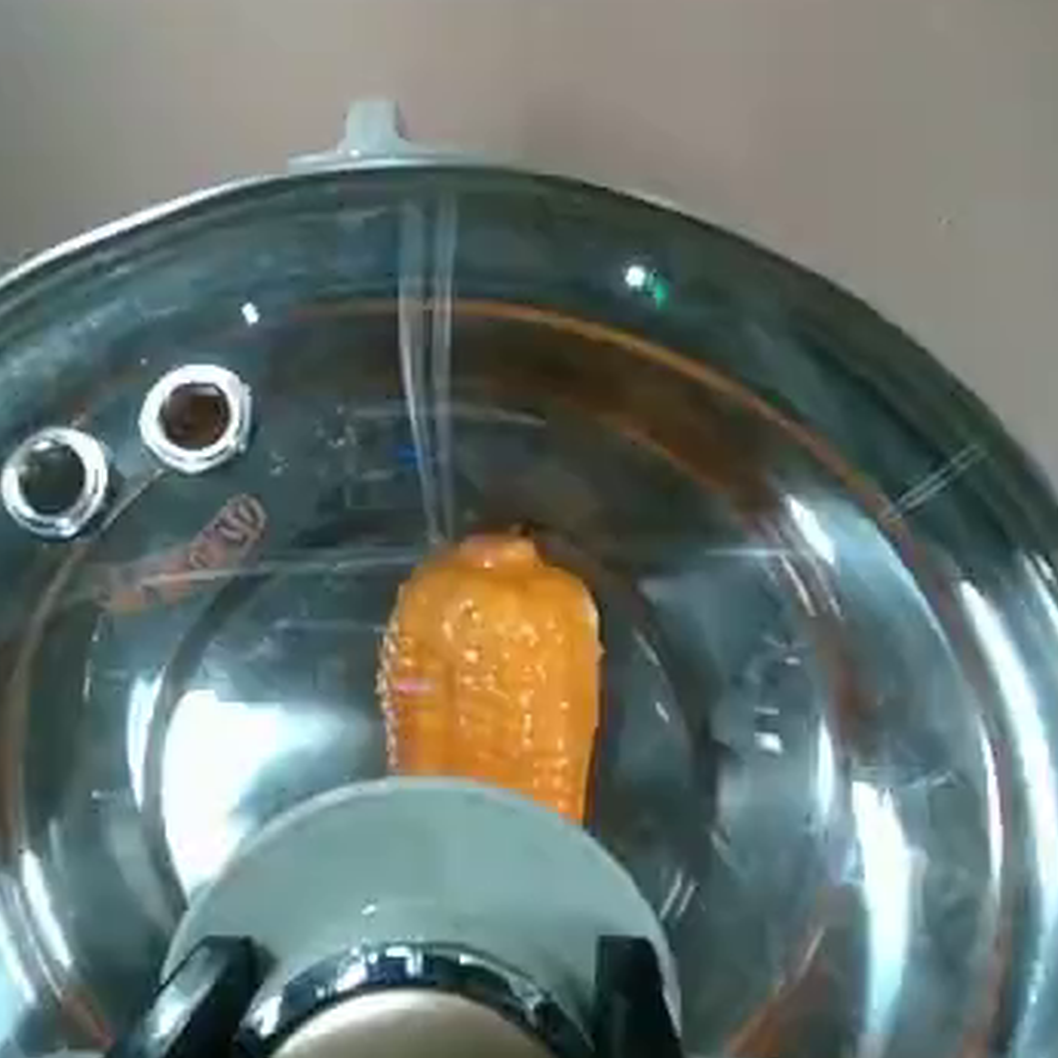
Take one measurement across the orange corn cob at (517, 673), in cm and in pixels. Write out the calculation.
Real size ≈ 4.9 cm
Opposite edges: (377, 658), (600, 682)
Size in pixels = √((600 − 377)² + (682 − 658)²) = 224 px
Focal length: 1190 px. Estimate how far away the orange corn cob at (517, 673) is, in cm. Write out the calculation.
Depth = focal length × real size ÷ size in pixels = 1190 × 4.9 ÷ 224 = 26.0 cm
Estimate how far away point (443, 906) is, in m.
0.148
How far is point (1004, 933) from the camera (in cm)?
22.1
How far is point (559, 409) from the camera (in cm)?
23.9
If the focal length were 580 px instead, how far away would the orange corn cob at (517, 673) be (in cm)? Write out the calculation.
Depth = focal length × real size ÷ size in pixels = 580 × 4.9 ÷ 224 = 12.7 cm
